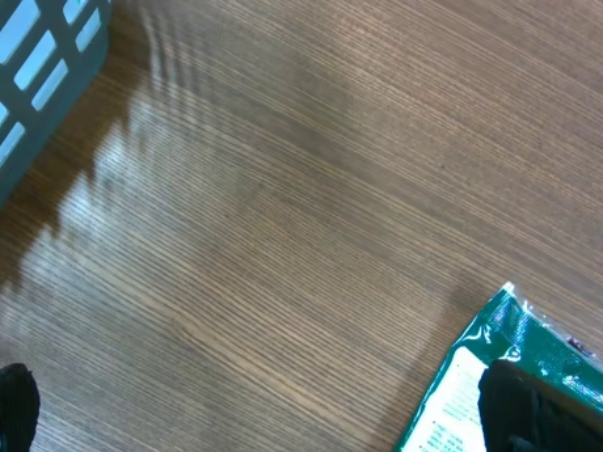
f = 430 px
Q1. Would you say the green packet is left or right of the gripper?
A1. Looks like right.

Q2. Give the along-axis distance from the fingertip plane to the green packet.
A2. 128mm or so.

